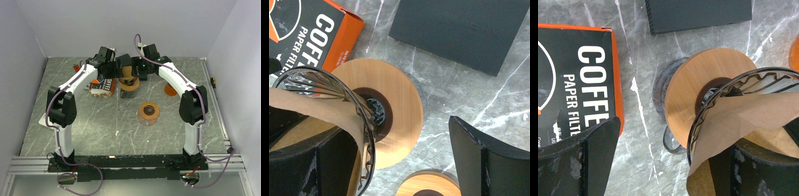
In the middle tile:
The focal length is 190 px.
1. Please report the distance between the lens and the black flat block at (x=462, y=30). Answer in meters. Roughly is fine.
roughly 0.24 meters
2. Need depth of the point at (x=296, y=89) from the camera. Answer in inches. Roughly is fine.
roughly 6 inches
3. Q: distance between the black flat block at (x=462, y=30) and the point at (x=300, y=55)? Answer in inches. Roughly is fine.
roughly 9 inches
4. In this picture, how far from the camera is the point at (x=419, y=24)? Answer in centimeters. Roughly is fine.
roughly 25 centimeters
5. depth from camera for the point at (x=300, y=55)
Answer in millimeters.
roughly 279 millimeters
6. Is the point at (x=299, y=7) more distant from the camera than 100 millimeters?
yes
